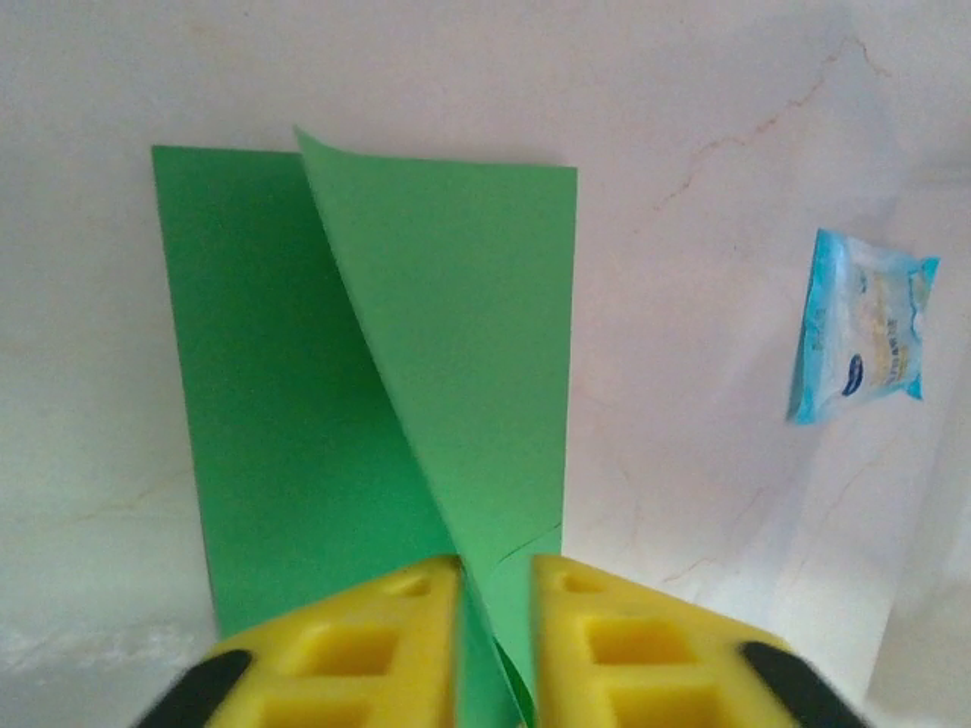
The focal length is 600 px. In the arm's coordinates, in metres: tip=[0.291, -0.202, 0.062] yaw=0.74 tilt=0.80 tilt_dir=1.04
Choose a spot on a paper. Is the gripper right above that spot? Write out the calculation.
Paper: at (273, 395)
Going straight down, the gripper lands at: (347, 497)
Offset right in the picture ~ -0.013 m
Offset up in the picture ~ 0.026 m
Picture right, in the arm's axes = (cos(yaw), sin(yaw)) = (cos(0.74), sin(0.74)) = (0.738, 0.674)
Picture up, in the arm's axes = (-sin(yaw), cos(yaw)) = (-0.674, 0.738)
Move = offset right * picture right + offset up * picture up = -0.013 * (0.738, 0.674) + 0.026 * (-0.674, 0.738) = (-0.027, 0.010) m
Goal = tip + move = (0.291, -0.202) + (-0.027, 0.010) = (0.264, -0.192) m
Length of the move = sqrt((-0.027)**2 + 0.010**2) = 0.029 m
Lined up (within 0.02 m)? 0.029 >= 0.02, so no
